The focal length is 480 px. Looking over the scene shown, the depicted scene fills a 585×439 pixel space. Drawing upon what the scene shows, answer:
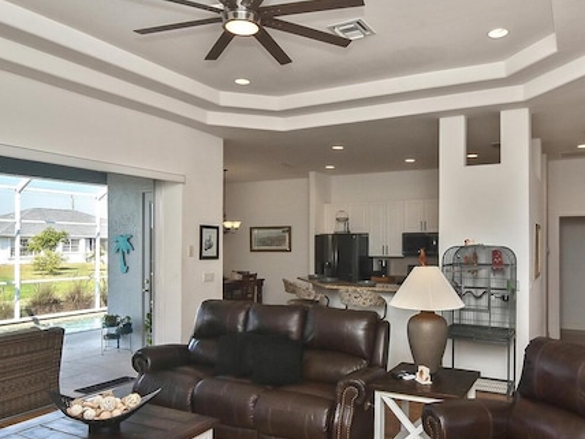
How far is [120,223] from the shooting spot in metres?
6.41

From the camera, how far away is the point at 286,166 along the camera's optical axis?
26.6 ft

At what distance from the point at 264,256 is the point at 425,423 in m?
7.22

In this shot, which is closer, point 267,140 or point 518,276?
point 518,276

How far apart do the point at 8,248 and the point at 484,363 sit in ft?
19.6

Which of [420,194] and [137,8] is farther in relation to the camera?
[420,194]

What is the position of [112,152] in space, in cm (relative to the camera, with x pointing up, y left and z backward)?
(63, 170, -485)

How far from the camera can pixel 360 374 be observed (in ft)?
10.5

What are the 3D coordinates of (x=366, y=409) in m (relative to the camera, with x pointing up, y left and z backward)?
(-1.29, -0.51, -3.16)

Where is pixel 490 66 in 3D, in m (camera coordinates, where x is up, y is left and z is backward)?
(1.35, -1.75, -4.14)

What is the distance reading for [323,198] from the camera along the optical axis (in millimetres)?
8888

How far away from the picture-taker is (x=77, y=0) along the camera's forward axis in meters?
3.46

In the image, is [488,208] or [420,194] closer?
[488,208]

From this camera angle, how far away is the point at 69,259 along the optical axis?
7.69 meters

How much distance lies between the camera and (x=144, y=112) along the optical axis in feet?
16.9

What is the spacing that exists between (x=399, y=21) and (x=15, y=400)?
14.5 feet

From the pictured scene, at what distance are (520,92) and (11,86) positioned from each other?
14.1 feet

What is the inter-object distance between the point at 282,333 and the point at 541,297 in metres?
4.26

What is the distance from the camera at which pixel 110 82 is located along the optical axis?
452cm

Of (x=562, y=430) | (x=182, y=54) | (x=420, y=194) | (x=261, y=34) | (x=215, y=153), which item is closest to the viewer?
(x=562, y=430)

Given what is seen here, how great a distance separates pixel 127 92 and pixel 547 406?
4250 mm

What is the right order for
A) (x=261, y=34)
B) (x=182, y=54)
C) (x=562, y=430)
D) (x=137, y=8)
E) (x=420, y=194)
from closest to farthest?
(x=562, y=430), (x=261, y=34), (x=137, y=8), (x=182, y=54), (x=420, y=194)

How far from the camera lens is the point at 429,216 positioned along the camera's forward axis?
7894 millimetres
